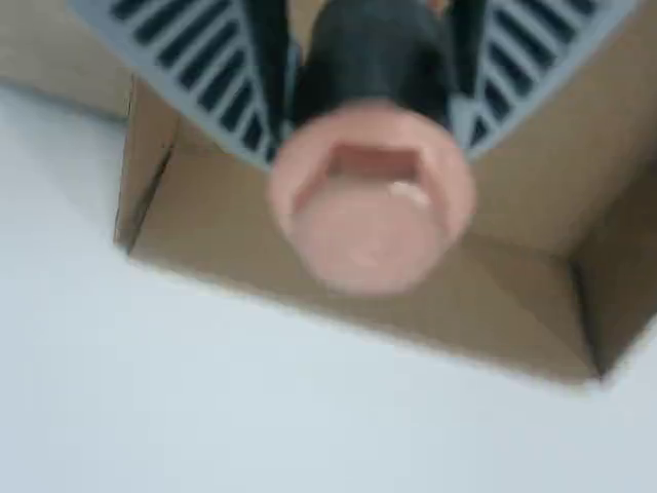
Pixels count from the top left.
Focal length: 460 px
What is the distance between the camera and pixel 58,449? Answer: about 11.4 in
Could you estimate how far pixel 509,420 is from the camera? Answer: about 11.5 in
How distant is pixel 615,466 from pixel 391,420? Answer: about 5.1 in
Check which of pixel 615,466 and pixel 85,309 is farther from the camera. Answer: pixel 85,309
Let me know the depth of pixel 14,431. Answer: about 11.3 in
